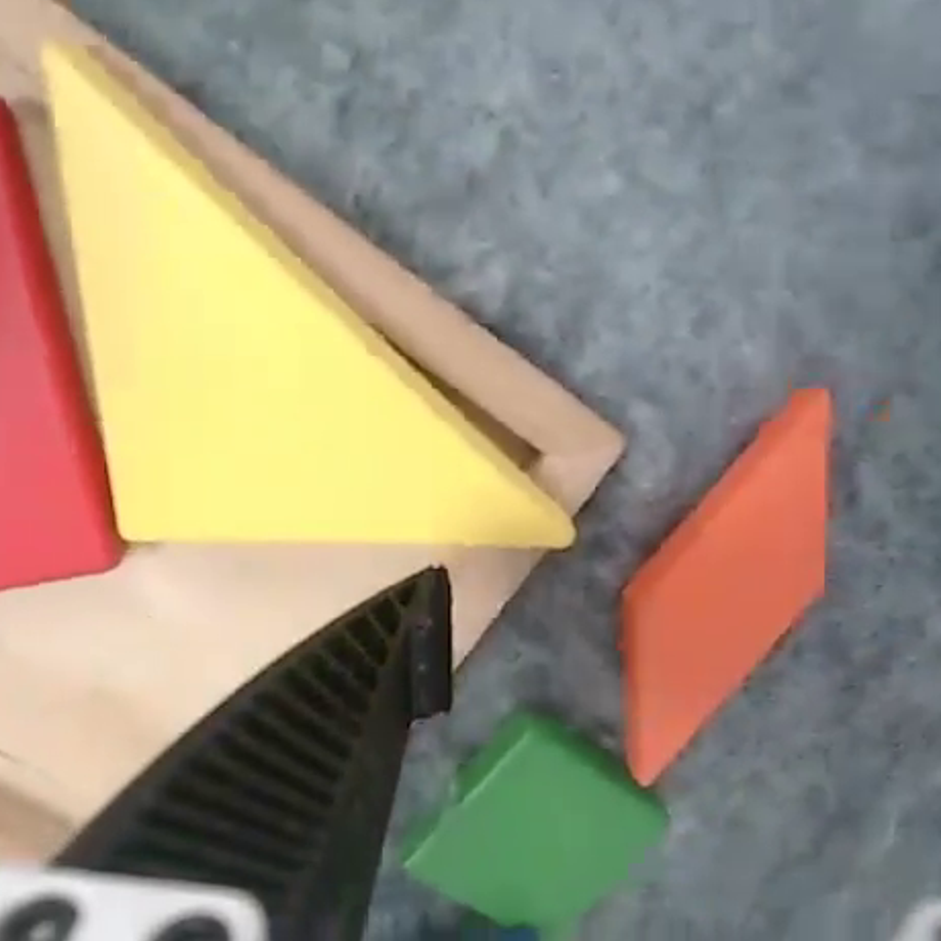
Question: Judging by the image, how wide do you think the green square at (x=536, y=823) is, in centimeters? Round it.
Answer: 4 centimeters

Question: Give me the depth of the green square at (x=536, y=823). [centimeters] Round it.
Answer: 17 centimeters

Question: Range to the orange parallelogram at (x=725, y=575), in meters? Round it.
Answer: 0.16 meters

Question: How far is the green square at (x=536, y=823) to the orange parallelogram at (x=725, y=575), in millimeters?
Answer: 56 millimeters

